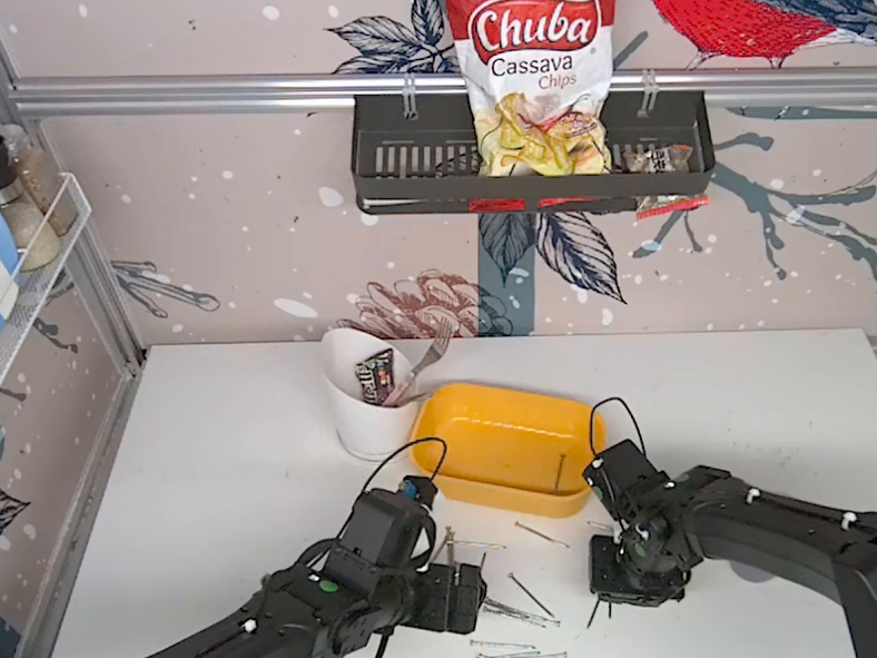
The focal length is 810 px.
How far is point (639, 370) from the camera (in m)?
1.24
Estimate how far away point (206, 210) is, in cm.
110.7
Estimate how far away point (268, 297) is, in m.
1.23
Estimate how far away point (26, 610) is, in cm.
100.8
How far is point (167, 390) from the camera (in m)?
1.22
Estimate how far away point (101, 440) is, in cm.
119.1
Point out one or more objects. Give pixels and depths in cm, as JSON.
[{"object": "steel nail by box", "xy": [528, 528], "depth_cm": 103.4}, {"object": "red cassava chips bag", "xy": [533, 26], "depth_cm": 81.4}]
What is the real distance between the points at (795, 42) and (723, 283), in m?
0.36
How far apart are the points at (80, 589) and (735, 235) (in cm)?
99.7
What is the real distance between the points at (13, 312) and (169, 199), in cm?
34.5
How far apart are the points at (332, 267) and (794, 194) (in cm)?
66.5
